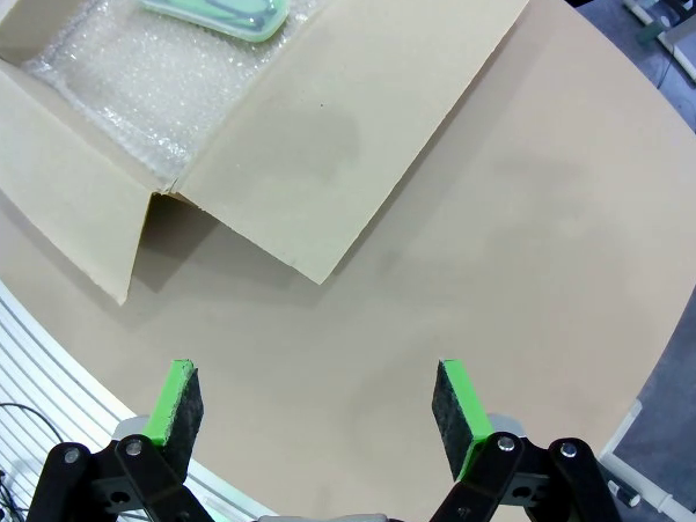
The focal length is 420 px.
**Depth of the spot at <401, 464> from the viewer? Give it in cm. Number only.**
35.2

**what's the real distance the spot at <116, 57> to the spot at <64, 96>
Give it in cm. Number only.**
6.2

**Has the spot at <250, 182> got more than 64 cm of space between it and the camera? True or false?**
false

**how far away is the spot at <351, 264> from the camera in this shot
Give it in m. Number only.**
0.345

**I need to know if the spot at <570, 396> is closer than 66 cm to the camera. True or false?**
true

